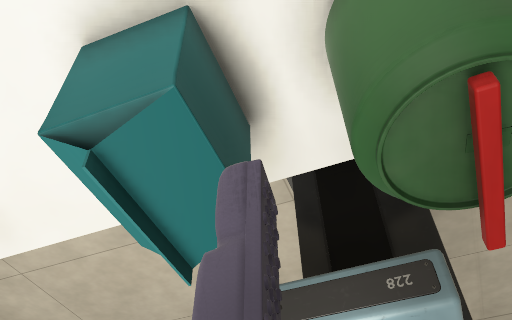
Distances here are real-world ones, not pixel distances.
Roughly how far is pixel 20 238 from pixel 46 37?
0.922 feet

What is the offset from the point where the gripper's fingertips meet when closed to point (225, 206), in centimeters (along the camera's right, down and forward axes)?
(-1.1, 0.5, -1.5)

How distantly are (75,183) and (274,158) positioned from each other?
210 millimetres

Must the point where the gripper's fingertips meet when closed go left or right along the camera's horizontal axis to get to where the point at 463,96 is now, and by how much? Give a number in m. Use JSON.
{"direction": "right", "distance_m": 0.103}

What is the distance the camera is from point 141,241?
0.36 m

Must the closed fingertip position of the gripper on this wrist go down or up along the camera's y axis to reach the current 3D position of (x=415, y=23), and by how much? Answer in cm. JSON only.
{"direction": "up", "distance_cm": 7.8}

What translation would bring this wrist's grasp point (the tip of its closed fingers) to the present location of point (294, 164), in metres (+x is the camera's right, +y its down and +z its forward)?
(0.035, -0.001, 0.354)

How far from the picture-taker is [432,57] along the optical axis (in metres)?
0.23

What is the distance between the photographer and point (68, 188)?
1.605ft

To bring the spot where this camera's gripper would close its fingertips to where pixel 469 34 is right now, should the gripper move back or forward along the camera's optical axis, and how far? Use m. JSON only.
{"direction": "forward", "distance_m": 0.106}

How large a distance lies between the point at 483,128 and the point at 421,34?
57 millimetres

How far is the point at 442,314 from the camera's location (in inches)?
21.39

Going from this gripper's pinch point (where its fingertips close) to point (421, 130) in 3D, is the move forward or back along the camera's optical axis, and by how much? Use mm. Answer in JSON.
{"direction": "forward", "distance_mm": 135}

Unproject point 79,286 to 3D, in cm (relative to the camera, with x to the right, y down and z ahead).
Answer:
(-76.8, 55.0, 201.2)

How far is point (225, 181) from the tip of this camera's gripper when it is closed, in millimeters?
14

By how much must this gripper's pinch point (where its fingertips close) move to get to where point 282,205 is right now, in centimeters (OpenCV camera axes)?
(9.2, 16.0, 156.0)

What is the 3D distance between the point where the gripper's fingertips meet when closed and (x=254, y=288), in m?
0.04

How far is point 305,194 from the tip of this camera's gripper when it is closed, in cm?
101.6

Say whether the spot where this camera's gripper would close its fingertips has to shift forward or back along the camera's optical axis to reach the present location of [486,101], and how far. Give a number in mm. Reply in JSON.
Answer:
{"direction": "forward", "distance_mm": 104}

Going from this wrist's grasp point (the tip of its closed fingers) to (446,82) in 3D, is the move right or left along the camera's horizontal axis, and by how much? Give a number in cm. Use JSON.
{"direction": "right", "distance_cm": 9.2}
